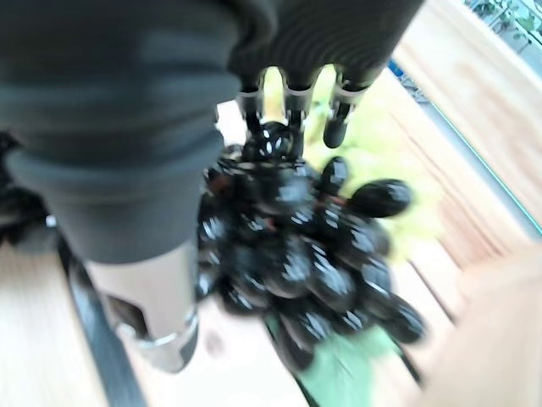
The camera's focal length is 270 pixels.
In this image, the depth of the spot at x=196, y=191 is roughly 6.7 cm.
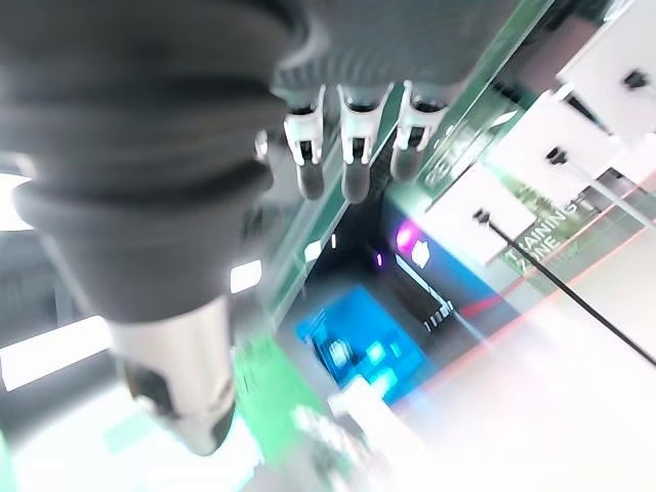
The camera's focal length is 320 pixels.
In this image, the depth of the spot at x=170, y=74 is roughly 9.2 cm.
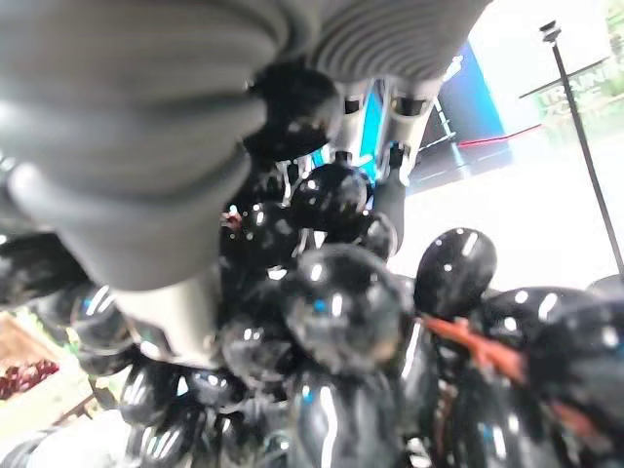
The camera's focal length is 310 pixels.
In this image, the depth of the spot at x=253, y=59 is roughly 6.5 cm.
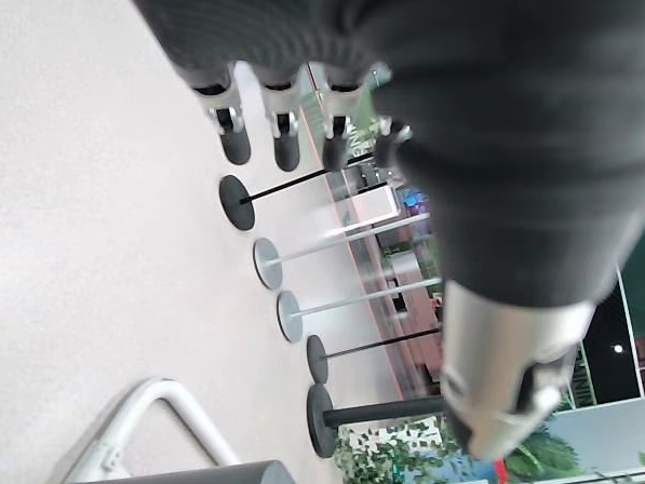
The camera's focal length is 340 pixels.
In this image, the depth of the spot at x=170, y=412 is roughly 71.3 cm.
